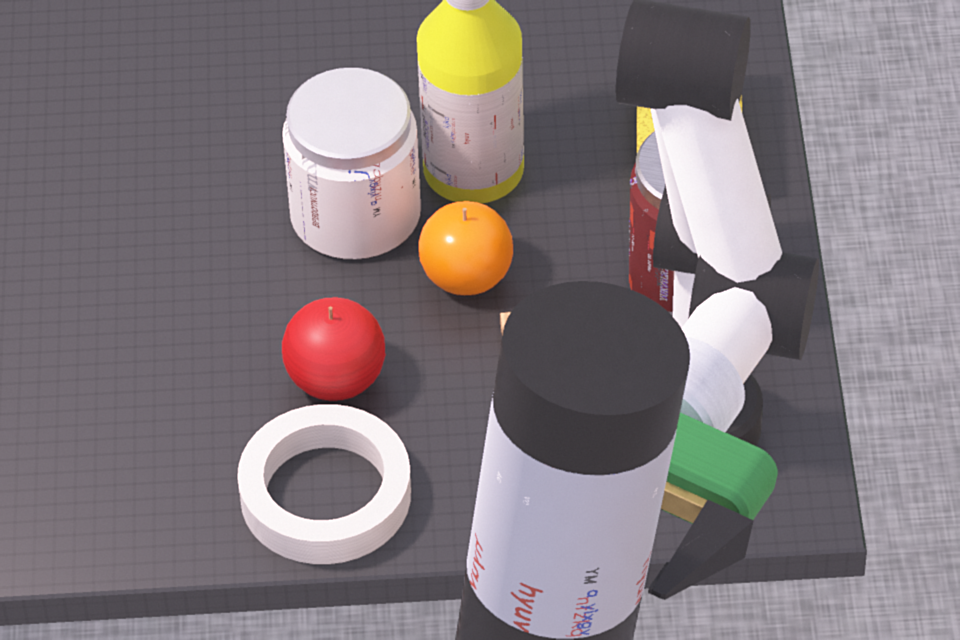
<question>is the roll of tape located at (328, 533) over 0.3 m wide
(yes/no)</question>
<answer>No</answer>
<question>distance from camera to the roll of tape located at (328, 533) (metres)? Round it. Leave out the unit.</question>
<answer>2.3</answer>
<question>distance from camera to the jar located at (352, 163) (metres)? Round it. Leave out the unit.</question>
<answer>2.4</answer>
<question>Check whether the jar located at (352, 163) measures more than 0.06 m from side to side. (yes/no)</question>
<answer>Yes</answer>
